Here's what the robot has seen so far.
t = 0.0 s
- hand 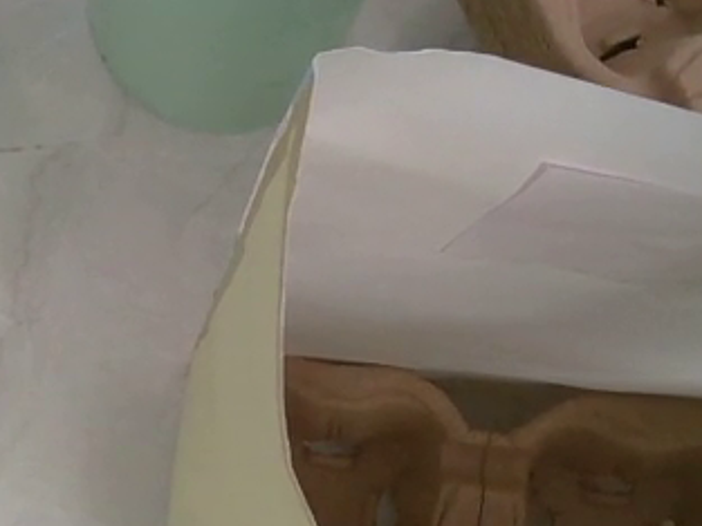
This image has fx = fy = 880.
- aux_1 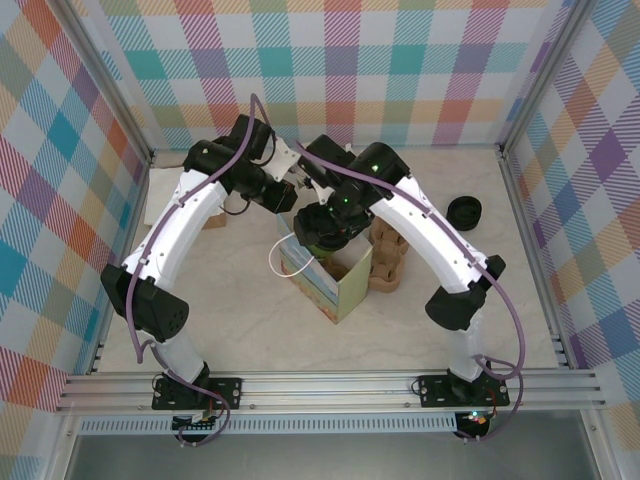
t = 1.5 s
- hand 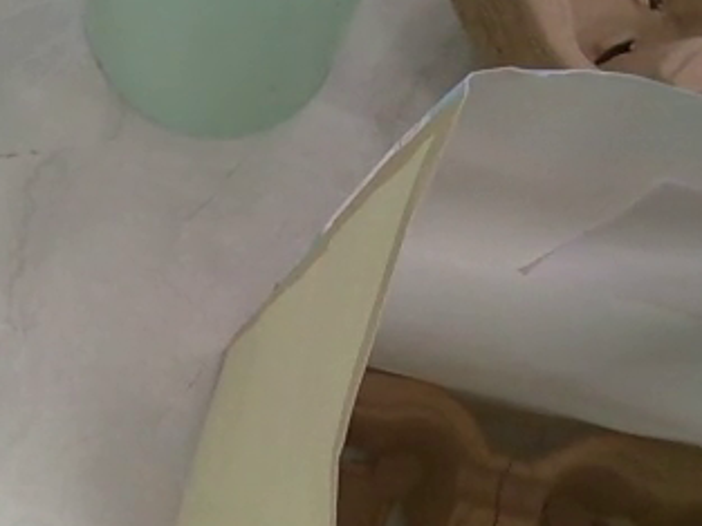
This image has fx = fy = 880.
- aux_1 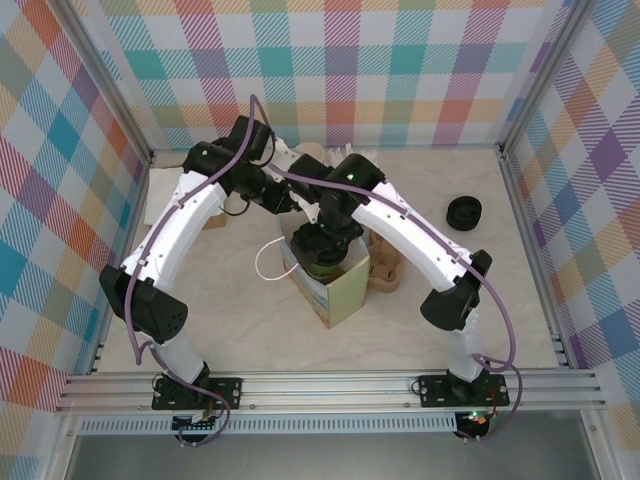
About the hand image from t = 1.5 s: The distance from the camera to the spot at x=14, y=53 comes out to 0.354 m.
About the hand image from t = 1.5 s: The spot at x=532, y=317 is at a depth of 0.230 m.
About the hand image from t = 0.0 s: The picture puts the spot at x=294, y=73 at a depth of 0.323 m.
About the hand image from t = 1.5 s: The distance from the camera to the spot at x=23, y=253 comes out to 0.340 m.
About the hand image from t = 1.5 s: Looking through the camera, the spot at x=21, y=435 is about 0.326 m away.
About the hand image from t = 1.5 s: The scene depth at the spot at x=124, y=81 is 0.346 m.
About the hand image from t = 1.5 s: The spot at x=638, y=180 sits 0.155 m from the camera.
